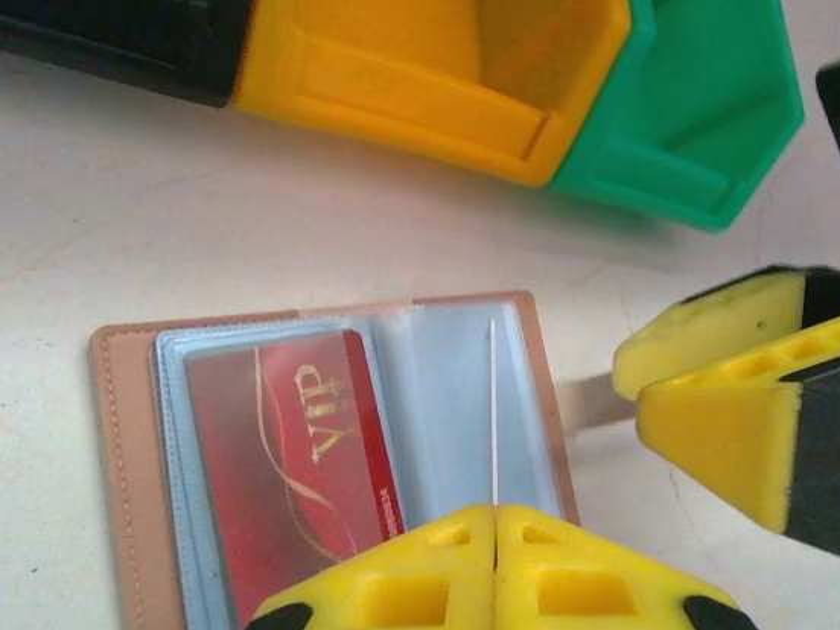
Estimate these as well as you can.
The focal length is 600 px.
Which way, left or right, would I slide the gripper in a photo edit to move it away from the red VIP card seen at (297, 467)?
right
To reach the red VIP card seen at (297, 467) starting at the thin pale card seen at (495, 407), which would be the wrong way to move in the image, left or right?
right
